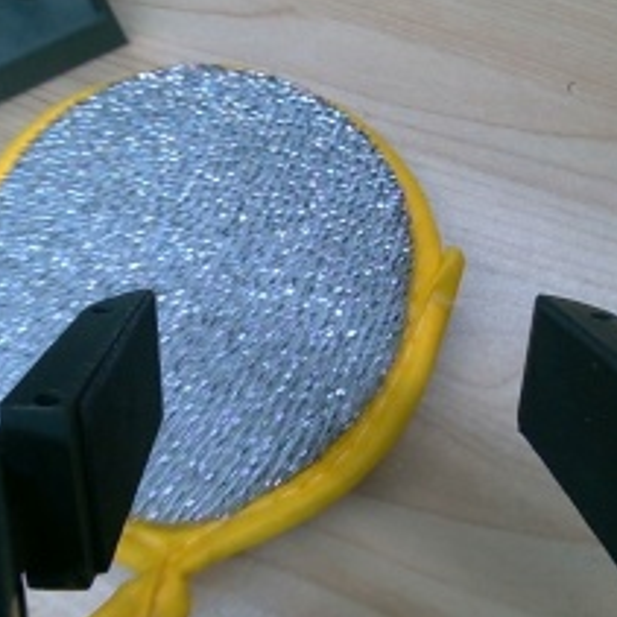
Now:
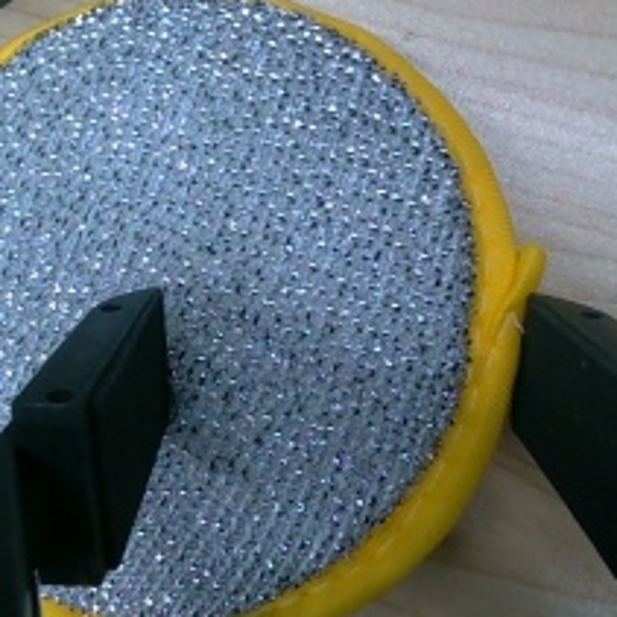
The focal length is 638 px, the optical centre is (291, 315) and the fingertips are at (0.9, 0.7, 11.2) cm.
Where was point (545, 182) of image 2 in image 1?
[459, 217]
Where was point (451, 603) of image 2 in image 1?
[392, 533]
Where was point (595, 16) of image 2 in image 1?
[492, 112]
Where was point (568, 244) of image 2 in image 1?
[475, 260]
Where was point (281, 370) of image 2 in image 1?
[271, 315]
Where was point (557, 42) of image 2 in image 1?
[467, 127]
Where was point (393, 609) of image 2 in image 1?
[337, 539]
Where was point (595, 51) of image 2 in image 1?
[492, 135]
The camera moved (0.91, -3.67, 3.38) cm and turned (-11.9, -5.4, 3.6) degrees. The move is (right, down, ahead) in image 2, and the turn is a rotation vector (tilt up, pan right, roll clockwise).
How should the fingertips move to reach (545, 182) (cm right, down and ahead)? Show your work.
Same point in image 1: (459, 217)
Lens distortion: small
Corrected for the turn = (459, 217) rotated by (11.9, 5.4, -3.6) degrees = (526, 56)
Disparity in y = 56 − 182 = -126 px
Pixels from centre = 56 − 315 = -259 px
Depth = (focal length × move down − pixels from centre × move ahead) ÷ disparity = (638 × (-3.67) − (-259) × 3.38) ÷ (-126) = (-2341.46 − (-875.42)) ÷ (-126) = -1466.04 ÷ (-126) = 11.6 cm
Right of the camera = (x − centre x) × depth ÷ focal length = (545 − 291) × 11.6 ÷ 638 = 4.6 cm
Down from the camera = (y − centre y) × depth ÷ focal length = (182 − 315) × 11.6 ÷ 638 = -2.4 cm
From the fingertips = (right, down, depth) − fingertips = (4.6, -2.4, 11.6) − (0.9, 0.7, 11.2) = (3.7, -3.1, 0.4) cm
Between the fingers? no
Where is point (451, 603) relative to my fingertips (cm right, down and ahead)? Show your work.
Same point in image 1: (392, 533)
Lens distortion: small
Corrected for the turn = (392, 533) rotated by (11.9, 5.4, -3.6) degrees = (458, 387)
Disparity in y = 387 − 603 = -216 px
Pixels from centre = 387 − 315 = 72 px
Depth = (focal length × move down − pixels from centre × move ahead) ÷ disparity = (638 × (-3.67) − 72 × 3.38) ÷ (-216) = (-2341.46 − 243.36) ÷ (-216) = -2584.82 ÷ (-216) = 12.0 cm
Right of the camera = (x − centre x) × depth ÷ focal length = (451 − 291) × 12.0 ÷ 638 = 3.0 cm
Down from the camera = (y − centre y) × depth ÷ focal length = (603 − 315) × 12.0 ÷ 638 = 5.4 cm
From the fingertips = (right, down, depth) − fingertips = (3.0, 5.4, 12.0) − (0.9, 0.7, 11.2) = (2.1, 4.7, 0.8) cm
Between the fingers? no
